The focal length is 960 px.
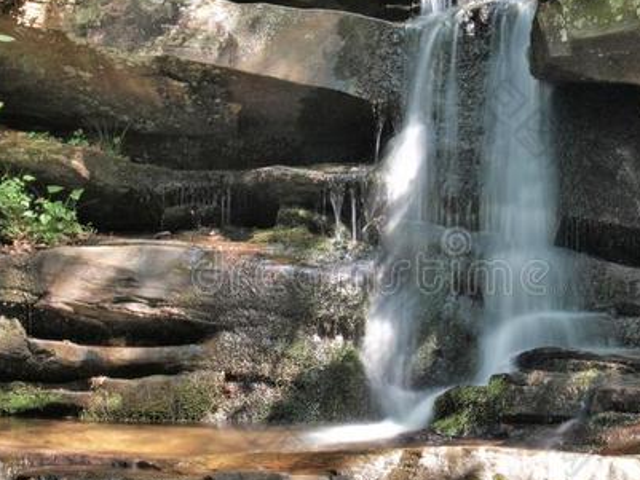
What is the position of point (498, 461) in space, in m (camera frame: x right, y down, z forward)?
(0.94, 1.16, 4.97)

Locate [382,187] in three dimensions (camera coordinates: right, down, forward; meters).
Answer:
(0.61, -0.51, 9.31)

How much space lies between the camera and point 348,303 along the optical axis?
8.00m

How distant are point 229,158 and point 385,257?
2.34 m

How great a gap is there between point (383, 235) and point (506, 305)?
4.37 feet

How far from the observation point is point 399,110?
31.8 feet

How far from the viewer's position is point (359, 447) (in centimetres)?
631

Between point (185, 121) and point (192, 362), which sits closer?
point (192, 362)

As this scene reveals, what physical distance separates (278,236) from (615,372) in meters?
3.50

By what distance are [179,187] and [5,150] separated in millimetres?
1706

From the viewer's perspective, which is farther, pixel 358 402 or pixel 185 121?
pixel 185 121

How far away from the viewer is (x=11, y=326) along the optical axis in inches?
321

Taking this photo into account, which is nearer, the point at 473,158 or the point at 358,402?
the point at 358,402

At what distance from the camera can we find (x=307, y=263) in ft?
26.7

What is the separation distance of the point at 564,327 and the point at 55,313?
4297 mm

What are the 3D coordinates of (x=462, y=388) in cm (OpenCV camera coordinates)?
(102, 107, 683)

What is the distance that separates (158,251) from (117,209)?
154cm

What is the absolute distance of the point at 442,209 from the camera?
9499 millimetres

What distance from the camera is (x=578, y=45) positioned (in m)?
8.20

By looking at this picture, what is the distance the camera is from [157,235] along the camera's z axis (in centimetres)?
930

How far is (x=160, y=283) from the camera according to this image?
8.09 meters
